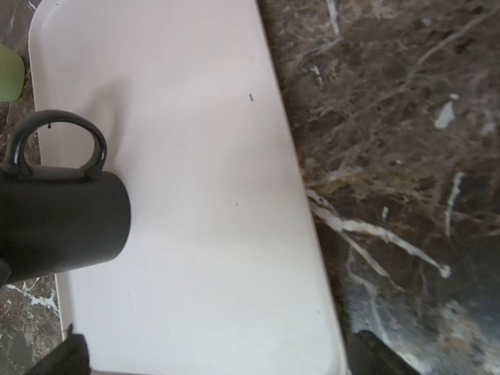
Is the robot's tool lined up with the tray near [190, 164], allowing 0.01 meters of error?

No

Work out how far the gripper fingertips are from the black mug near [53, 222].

0.151 meters

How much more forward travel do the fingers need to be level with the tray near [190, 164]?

0.128 meters

